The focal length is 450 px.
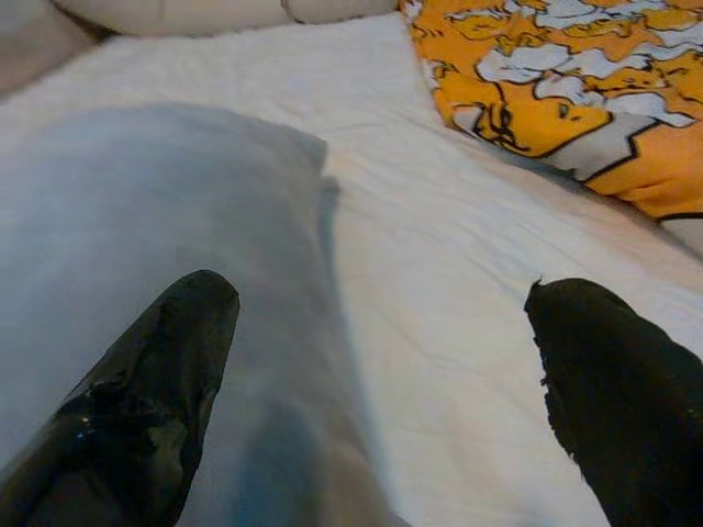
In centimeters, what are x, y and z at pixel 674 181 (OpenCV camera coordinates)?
(24.4, -5.8, 33.8)

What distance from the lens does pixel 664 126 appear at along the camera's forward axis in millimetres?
376

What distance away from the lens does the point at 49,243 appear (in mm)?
184

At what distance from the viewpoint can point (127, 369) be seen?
0.210ft

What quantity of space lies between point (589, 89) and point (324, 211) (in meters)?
0.372

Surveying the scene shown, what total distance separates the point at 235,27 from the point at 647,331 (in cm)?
107.5

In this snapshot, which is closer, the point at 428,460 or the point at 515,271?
the point at 428,460

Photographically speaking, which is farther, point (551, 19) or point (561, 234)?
point (551, 19)

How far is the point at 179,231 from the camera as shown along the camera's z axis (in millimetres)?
200

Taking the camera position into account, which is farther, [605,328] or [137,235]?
[137,235]

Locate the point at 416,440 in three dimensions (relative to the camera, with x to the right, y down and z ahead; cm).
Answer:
(3.6, 10.3, 25.1)

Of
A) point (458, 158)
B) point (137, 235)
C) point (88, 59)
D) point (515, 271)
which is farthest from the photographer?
point (88, 59)

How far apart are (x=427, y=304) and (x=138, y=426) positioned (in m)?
0.278

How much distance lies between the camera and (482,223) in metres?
0.392

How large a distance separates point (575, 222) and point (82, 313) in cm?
36.9

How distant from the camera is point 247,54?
830mm

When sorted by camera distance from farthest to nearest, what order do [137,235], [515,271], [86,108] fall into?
[86,108] > [515,271] > [137,235]

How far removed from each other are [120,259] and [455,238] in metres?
0.269

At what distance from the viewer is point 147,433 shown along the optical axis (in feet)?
0.202

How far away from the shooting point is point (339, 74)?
0.715 meters

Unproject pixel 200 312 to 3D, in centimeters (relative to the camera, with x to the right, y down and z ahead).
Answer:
(-2.9, 1.0, 8.6)

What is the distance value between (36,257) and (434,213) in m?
0.308

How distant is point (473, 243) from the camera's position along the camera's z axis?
37.3 centimetres
